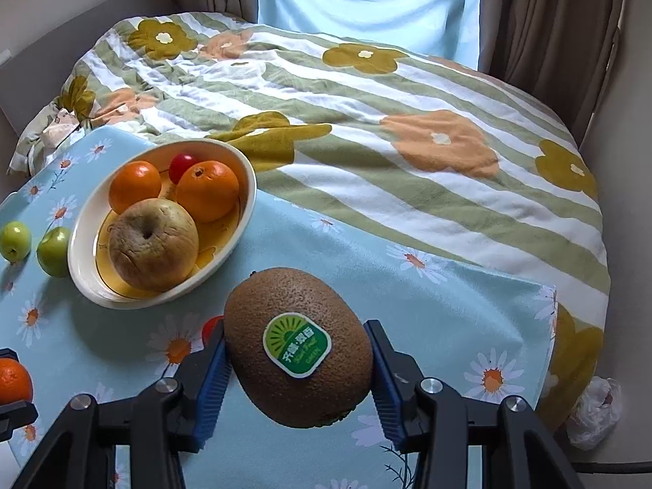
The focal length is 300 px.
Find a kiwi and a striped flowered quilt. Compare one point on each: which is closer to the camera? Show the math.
Kiwi: at (290, 300), depth: about 10.0 cm
Striped flowered quilt: at (430, 154), depth: about 55.5 cm
Compare the depths: 10.0 < 55.5
Closer to the camera: kiwi
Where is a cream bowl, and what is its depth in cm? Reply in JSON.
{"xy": [84, 271], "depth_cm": 23.1}
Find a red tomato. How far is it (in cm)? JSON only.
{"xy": [182, 161], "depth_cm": 29.3}
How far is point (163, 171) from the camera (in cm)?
31.7
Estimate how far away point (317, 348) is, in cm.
8.9
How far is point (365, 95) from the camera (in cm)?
71.1
